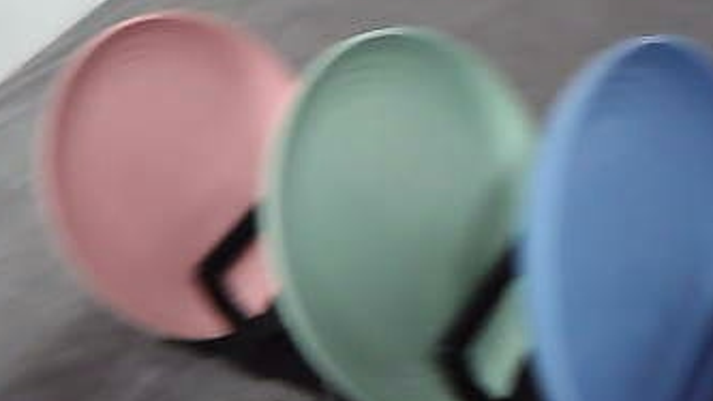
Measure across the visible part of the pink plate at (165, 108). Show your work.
True span ≈ 18.9 cm
Opposite edges: (113, 308), (191, 14)
Apparent span = √((191 - 113)² + (308 - 14)²) = 304 px
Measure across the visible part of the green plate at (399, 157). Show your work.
True span ≈ 18.9 cm
Opposite edges: (342, 392), (435, 33)
Apparent span = √((435 - 342)² + (392 - 33)²) = 371 px
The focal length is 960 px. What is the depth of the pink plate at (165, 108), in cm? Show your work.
Distance = focal length × true span / apparent span = 960 × 18.9 / 304 = 59.7 cm
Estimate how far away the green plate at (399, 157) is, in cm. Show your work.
Distance = focal length × true span / apparent span = 960 × 18.9 / 371 = 48.9 cm
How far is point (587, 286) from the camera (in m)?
0.39
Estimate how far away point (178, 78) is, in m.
0.61
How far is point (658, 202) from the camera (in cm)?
43.0
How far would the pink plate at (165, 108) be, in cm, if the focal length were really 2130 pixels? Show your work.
Distance = focal length × true span / apparent span = 2130 × 18.9 / 304 = 132.4 cm
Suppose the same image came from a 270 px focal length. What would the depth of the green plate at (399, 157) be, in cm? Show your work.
Distance = focal length × true span / apparent span = 270 × 18.9 / 371 = 13.8 cm
